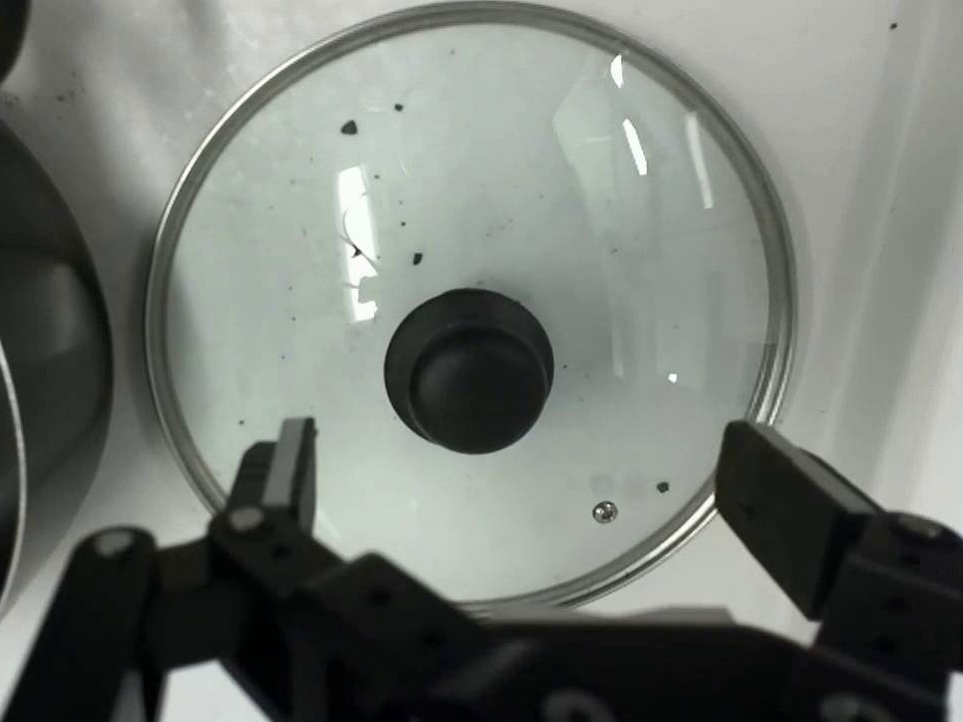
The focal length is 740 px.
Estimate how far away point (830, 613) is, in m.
0.090
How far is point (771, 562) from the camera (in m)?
0.141
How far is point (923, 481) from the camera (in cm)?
29.8
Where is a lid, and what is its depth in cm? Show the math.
Pixel: (474, 272)
Edge pixels: (183, 179), (775, 408)
Span in the image = √((775 - 183)² + (408 - 179)²) = 635 px
Actual span ≈ 24.8 cm
Depth = focal length × actual span / span in the image = 740 × 24.8 / 635 = 28.9 cm
